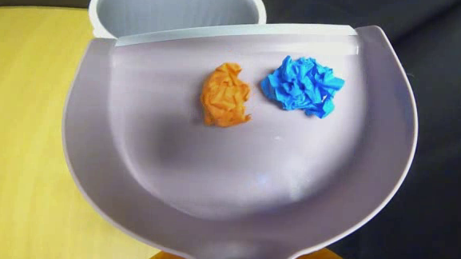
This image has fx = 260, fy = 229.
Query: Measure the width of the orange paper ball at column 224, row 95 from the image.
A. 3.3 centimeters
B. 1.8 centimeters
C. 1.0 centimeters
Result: A. 3.3 centimeters
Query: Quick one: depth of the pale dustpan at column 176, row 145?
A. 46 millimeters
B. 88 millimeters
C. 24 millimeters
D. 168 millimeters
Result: D. 168 millimeters
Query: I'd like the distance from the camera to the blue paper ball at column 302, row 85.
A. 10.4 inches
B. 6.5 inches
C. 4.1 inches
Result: B. 6.5 inches
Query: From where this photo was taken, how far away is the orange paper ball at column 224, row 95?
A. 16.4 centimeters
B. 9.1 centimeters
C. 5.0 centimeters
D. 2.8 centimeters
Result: A. 16.4 centimeters
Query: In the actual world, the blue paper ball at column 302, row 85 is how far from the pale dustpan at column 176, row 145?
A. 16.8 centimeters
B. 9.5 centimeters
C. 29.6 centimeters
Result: B. 9.5 centimeters
